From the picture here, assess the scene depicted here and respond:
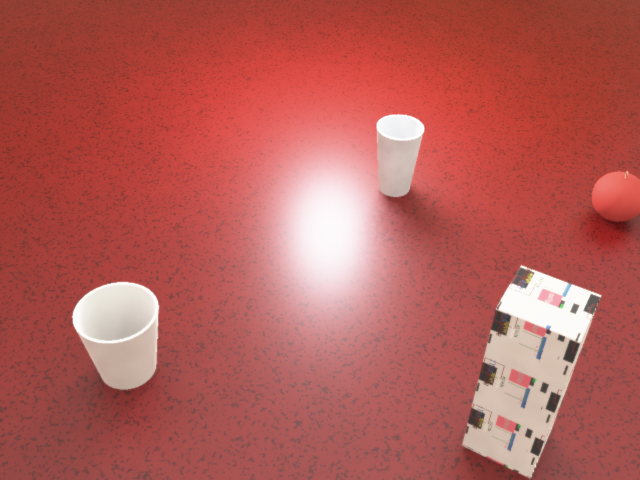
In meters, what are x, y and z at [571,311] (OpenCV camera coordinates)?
(0.224, 0.064, 0.670)

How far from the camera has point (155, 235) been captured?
1.064 meters

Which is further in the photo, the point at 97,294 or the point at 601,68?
the point at 601,68

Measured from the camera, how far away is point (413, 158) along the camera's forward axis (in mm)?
1100

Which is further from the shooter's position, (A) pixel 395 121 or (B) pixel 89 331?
(A) pixel 395 121

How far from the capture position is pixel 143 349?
2.689 feet

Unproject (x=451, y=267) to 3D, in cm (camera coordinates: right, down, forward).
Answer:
(18.0, 3.8, 102.5)

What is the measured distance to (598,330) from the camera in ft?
3.091

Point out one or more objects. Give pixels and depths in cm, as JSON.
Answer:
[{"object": "box", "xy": [527, 368], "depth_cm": 69.3}]

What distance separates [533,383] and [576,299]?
0.291ft

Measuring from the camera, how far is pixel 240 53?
148.9 cm

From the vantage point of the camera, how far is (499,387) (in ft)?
2.386

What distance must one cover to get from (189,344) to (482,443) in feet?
1.186

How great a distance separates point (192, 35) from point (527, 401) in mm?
1108

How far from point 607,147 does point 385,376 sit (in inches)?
25.13

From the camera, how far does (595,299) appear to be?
682mm

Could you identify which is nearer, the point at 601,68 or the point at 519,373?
the point at 519,373

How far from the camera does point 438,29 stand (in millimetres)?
1591
